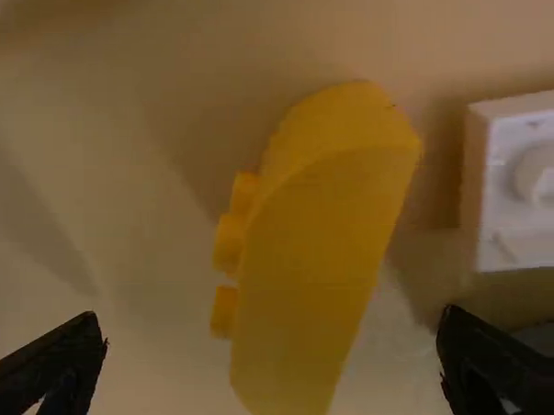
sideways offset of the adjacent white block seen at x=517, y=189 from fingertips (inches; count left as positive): -1.8
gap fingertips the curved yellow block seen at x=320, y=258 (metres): 0.050
